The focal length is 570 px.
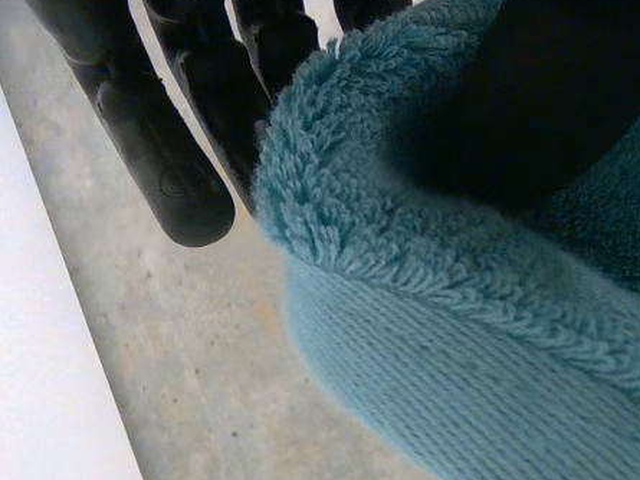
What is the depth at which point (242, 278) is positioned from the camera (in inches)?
29.71

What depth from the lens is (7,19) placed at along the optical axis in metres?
0.976

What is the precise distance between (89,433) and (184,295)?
0.658ft

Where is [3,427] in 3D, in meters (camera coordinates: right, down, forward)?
(-0.295, 0.176, 0.539)

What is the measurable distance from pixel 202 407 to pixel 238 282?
16.4cm

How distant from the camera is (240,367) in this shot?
71.9 centimetres

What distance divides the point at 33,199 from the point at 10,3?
400 millimetres

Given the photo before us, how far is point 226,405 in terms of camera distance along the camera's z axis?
2.323 ft

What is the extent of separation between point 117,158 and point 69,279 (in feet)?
0.618

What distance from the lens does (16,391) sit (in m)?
0.581

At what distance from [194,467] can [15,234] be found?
1.223ft

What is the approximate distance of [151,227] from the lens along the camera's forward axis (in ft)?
2.638

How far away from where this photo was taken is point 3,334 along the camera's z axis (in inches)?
24.02

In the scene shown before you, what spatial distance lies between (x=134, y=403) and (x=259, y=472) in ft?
0.612

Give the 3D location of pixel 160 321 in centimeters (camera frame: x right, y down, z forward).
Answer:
(-21.1, 10.8, 75.9)

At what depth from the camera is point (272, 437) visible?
68.6cm

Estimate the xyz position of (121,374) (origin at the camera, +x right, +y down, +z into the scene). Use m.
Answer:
(-0.258, 0.175, 0.747)

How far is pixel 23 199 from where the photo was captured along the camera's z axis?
0.805 meters
